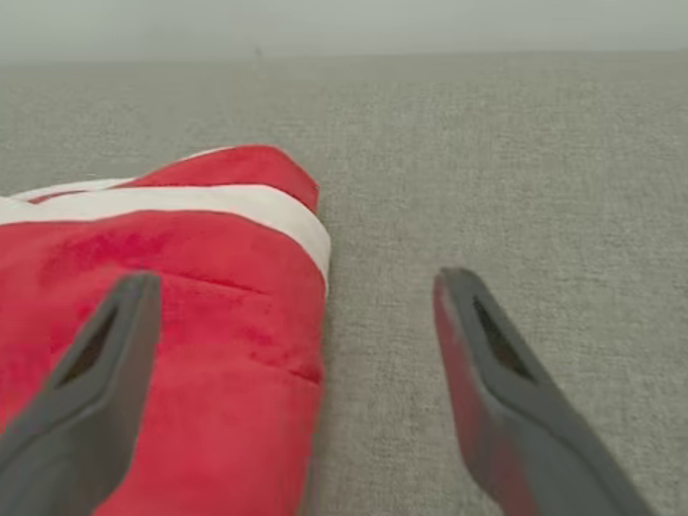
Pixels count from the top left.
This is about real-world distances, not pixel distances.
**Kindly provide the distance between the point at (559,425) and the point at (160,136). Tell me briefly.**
30.5 centimeters

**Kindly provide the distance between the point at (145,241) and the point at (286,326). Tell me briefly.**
5.6 centimeters

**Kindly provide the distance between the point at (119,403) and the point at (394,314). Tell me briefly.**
17.0 centimeters

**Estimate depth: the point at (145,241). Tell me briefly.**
About 22.1 centimeters from the camera.

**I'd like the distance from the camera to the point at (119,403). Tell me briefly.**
8.6 centimeters, roughly.

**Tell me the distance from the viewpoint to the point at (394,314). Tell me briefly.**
24.9 centimeters from the camera.

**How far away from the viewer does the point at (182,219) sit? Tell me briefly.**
It's about 22.6 centimeters away.

